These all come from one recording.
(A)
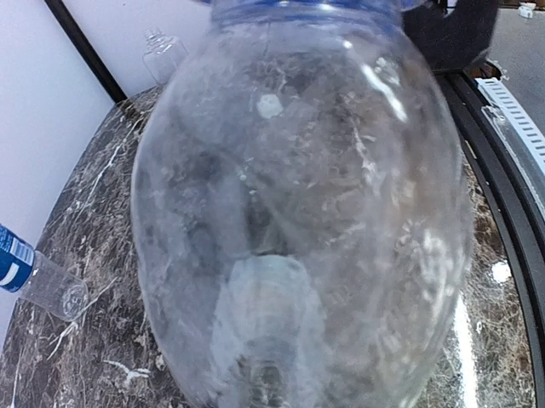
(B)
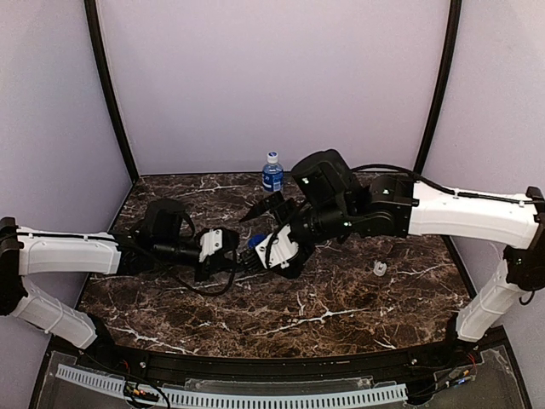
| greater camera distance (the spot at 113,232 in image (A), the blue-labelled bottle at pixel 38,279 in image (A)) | spot at 113,232 in image (A) |
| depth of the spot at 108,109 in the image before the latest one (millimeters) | 732 |
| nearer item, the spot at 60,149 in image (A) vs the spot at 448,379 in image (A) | spot at 448,379 in image (A) |
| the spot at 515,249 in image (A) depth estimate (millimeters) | 195 |
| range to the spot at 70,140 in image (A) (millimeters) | 596 |
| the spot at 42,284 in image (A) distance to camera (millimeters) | 261 |
